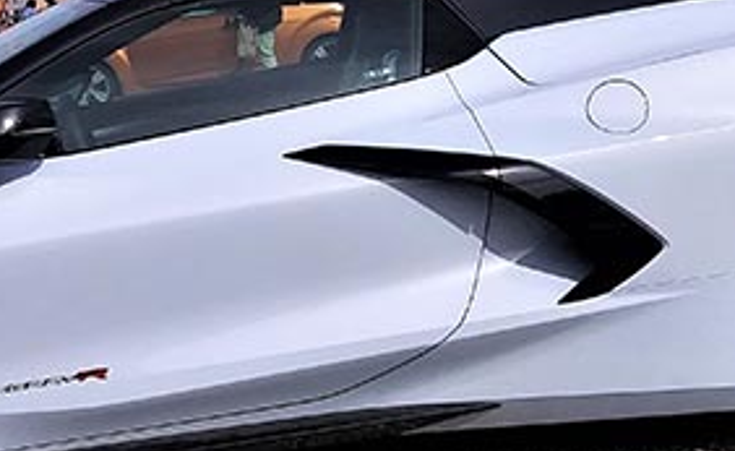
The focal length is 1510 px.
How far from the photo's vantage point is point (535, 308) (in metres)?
3.81

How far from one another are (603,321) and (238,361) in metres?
0.93

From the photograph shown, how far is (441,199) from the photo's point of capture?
3782 mm

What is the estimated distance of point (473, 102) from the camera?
12.7ft

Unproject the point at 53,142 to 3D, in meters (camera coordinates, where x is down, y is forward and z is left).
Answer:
(-0.21, 3.70, 0.78)

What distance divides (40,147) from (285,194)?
24.3 inches

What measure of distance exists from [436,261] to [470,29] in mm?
656

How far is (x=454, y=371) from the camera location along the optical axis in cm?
380

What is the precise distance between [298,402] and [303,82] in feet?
2.69

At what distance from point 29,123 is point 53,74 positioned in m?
0.28

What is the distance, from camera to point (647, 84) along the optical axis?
3932 millimetres

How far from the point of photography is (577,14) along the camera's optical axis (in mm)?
4167

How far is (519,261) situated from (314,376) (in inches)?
23.4

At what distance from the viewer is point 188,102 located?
3828mm

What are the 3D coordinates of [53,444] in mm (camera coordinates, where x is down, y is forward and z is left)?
(532, 3626, 762)

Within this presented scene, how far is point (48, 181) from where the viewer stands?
3.63 metres

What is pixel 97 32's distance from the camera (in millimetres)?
3880

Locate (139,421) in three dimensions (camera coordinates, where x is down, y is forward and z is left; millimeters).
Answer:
(476, 3648, 555)
